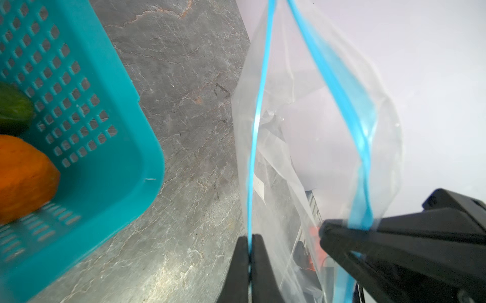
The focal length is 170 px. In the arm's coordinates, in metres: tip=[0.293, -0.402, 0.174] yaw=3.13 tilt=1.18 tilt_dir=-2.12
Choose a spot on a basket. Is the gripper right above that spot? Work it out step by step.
Basket: at (90, 129)
Going straight down, the gripper lands at: (130, 244)
Offset right in the image ≈ -0.072 m
Offset up in the image ≈ 0.070 m
Image right, in the arm's axes = (cos(yaw), sin(yaw)) = (cos(3.13), sin(3.13)) = (-1.000, 0.012)
Image up, in the arm's axes = (-sin(yaw), cos(yaw)) = (-0.012, -1.000)
Move = offset right × image right + offset up × image up = -0.072 × (-1.000, 0.012) + 0.070 × (-0.012, -1.000) = (0.071, -0.071) m
New position = tip + move = (0.293, -0.402) + (0.071, -0.071) = (0.364, -0.473) m
Length of the move = √(0.071² + (-0.071)²) = 0.100 m
Lined up (within 0.02 m)? 0.100 ≥ 0.02, so no
